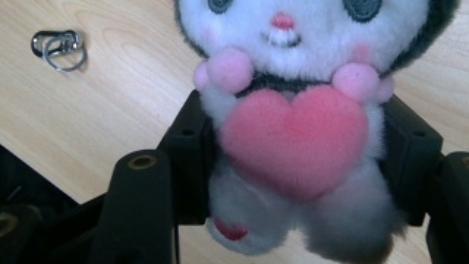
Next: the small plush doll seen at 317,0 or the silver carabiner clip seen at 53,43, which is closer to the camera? Looks like the small plush doll.
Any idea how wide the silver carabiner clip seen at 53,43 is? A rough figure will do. Looks like 2 in.
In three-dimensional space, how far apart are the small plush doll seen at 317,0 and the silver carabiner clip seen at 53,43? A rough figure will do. It's about 11 in.
